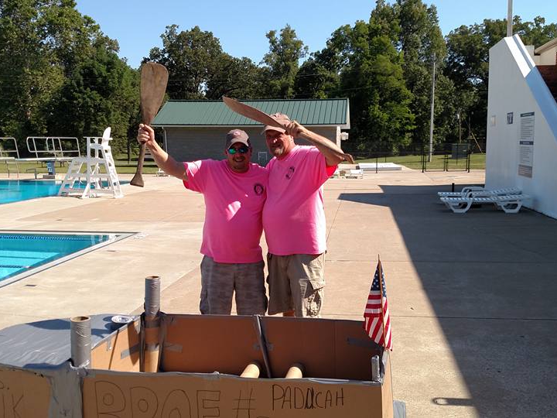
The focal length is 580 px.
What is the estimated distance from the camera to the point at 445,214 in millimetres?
12723

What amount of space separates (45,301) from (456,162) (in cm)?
3396

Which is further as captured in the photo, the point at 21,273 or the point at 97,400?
the point at 21,273

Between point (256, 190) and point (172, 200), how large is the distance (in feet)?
42.7

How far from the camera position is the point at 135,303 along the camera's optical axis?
19.7ft

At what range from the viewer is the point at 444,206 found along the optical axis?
563 inches

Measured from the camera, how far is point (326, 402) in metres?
2.13

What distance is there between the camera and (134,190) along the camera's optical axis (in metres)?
20.3

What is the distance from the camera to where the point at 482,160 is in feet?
131

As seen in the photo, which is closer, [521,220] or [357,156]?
[521,220]

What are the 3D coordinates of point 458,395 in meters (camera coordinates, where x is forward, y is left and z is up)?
(3.81, -1.18, -1.22)

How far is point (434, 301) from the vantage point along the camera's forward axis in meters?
6.03

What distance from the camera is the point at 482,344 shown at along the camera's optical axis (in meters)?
4.75

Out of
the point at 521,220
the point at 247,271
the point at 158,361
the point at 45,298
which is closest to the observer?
the point at 158,361

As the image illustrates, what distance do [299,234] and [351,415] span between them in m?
1.58

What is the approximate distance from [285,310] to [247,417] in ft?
5.21

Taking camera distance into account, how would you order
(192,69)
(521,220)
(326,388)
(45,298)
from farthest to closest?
(192,69)
(521,220)
(45,298)
(326,388)

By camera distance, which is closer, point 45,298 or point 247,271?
point 247,271

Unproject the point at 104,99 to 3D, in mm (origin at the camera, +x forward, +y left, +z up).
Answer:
(42913, 12814, 8079)

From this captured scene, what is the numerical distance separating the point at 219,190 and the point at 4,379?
1.66m

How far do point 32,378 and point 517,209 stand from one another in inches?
486

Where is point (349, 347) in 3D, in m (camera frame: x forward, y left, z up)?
(2.91, -0.35, -0.69)

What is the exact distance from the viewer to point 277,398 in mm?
2188
